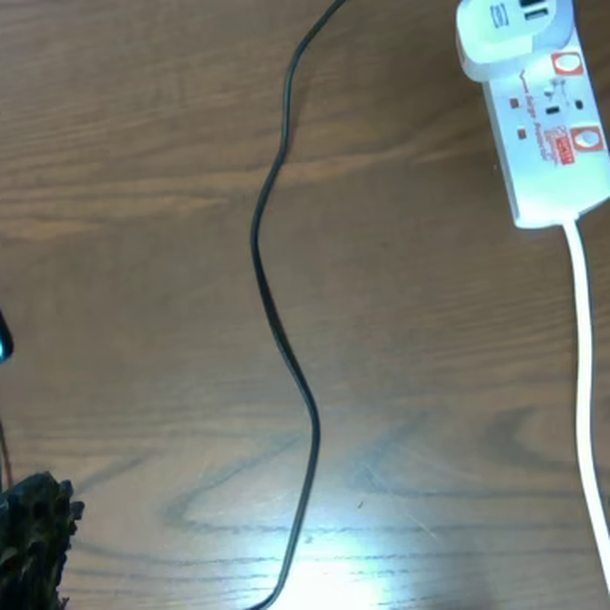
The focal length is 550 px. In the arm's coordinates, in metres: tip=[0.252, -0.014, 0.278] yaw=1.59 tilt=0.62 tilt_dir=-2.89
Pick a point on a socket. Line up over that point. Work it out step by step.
Socket: pixel (551, 110)
Spot straight below the gripper: (392, 424)
Gap right in the picture ≈ 0.109 m
Gap up in the picture ≈ 0.203 m
Picture right, in the arm's axes = (cos(yaw), sin(yaw)) = (cos(1.59), sin(1.59)) = (-0.019, 1.000)
Picture up, in the arm's axes = (-sin(yaw), cos(yaw)) = (-1.000, -0.019)
Move = gap right × picture right + gap up × picture up = 0.109 × (-0.019, 1.000) + 0.203 × (-1.000, -0.019) = (-0.205, 0.105) m
Goal = tip + move = (0.252, -0.014) + (-0.205, 0.105) = (0.047, 0.091) m
Distance to move = √((-0.205)² + 0.105²) = 0.230 m
Lined up already (within 0.02 m)? 0.230 ≥ 0.02, so no
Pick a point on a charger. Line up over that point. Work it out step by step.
Charger: pixel (270, 305)
Spot straight below the gripper: (392, 424)
Gap right in the picture ≈ -0.086 m
Gap up in the picture ≈ 0.084 m
Picture right, in the arm's axes = (cos(yaw), sin(yaw)) = (cos(1.59), sin(1.59)) = (-0.019, 1.000)
Picture up, in the arm's axes = (-sin(yaw), cos(yaw)) = (-1.000, -0.019)
Move = gap right × picture right + gap up × picture up = -0.086 × (-0.019, 1.000) + 0.084 × (-1.000, -0.019) = (-0.082, -0.088) m
Goal = tip + move = (0.252, -0.014) + (-0.082, -0.088) = (0.170, -0.102) m
Distance to move = √((-0.082)² + (-0.088)²) = 0.120 m
Lined up already (within 0.02 m)? 0.120 ≥ 0.02, so no
